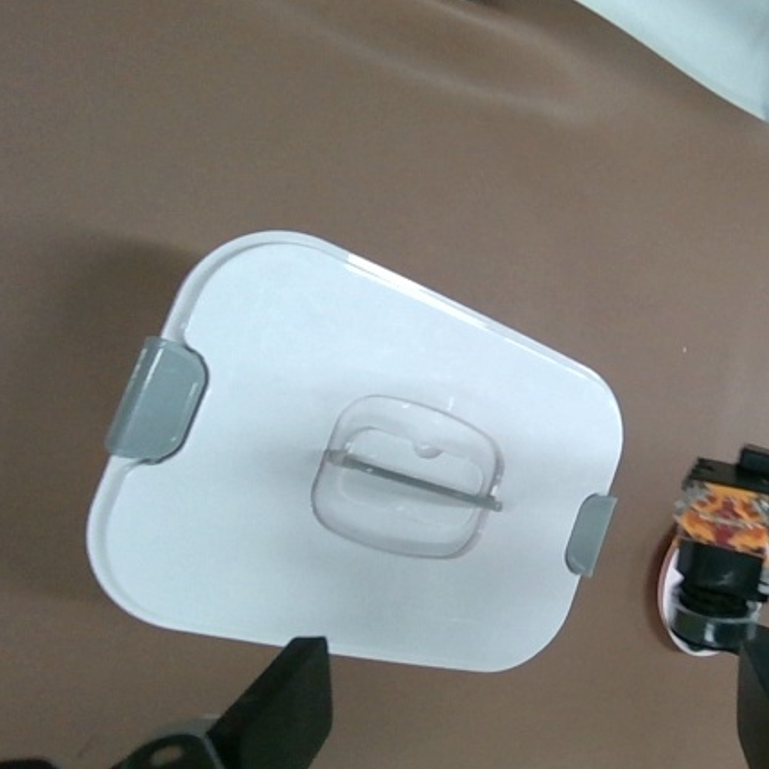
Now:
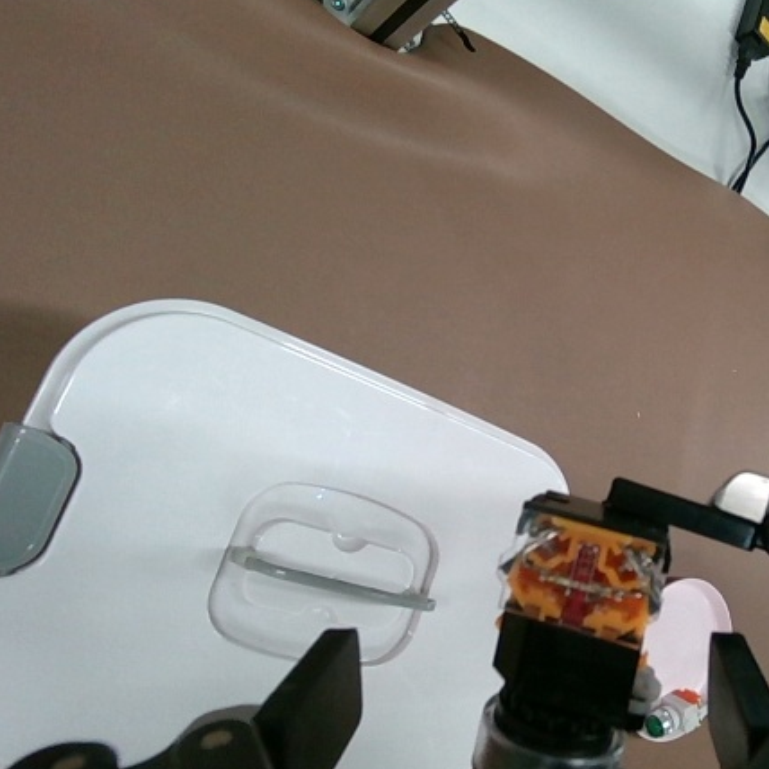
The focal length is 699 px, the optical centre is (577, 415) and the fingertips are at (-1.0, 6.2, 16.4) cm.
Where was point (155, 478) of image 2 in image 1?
[267, 387]
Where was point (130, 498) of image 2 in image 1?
[247, 403]
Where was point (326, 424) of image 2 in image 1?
[407, 345]
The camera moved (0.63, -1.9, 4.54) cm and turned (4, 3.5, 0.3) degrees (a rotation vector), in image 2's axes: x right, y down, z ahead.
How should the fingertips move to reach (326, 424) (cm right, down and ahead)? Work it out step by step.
Match in image 1: (407, 345)
Lens distortion: small
Corrected for the turn = (407, 345) rotated by (-4, -3.5, -0.3) degrees = (362, 394)
Parallax in x = 362 - 326 = 36 px
Pixels from centre = 362 - 577 = -215 px
Depth = (focal length × move right - pixels from centre × move ahead) / parallax = (699 × 0.63 - (-215) × 4.54) / 36 = (440.37 - (-976.1)) / 36 = 1416.47 / 36 = 39.3 cm
Right of the camera = (x - centre x) × depth / focal length = (326 - 577) × 39.3 / 699 = -14.1 cm
Down from the camera = (y - centre y) × depth / focal length = (424 - 415) × 39.3 / 699 = 0.5 cm
From the fingertips = (right, down, depth) - fingertips = (-14.1, 0.5, 39.3) - (-1.0, 6.2, 16.4) = (-13.1, -5.7, 22.9) cm
Between the fingers? no
